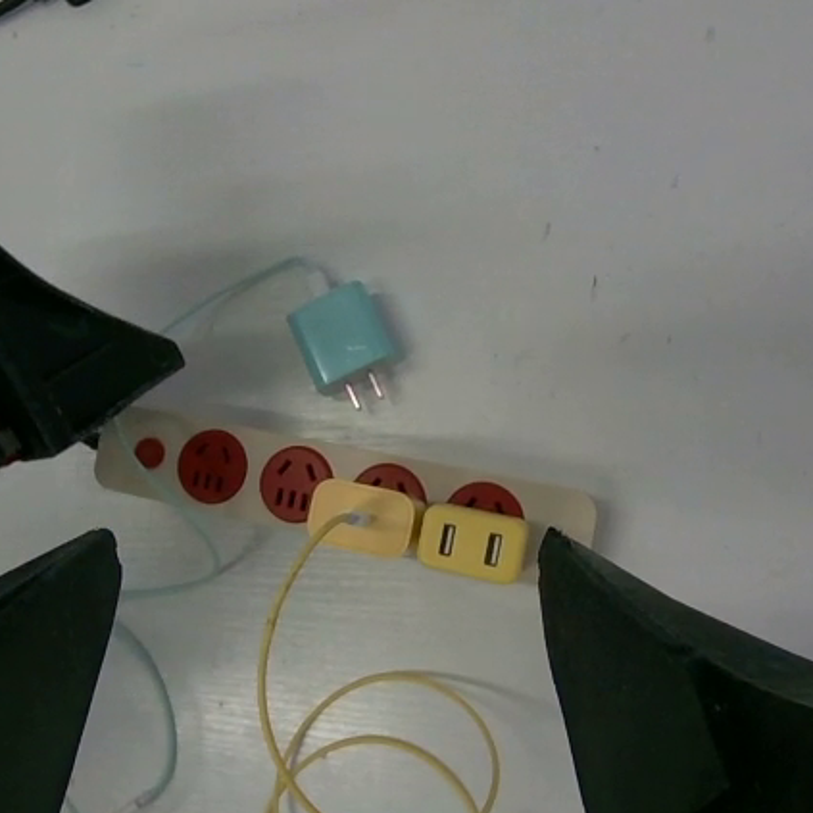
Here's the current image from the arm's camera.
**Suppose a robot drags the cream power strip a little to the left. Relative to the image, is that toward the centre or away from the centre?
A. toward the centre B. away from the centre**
B. away from the centre

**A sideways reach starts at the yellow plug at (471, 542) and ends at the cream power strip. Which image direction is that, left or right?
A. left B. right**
A. left

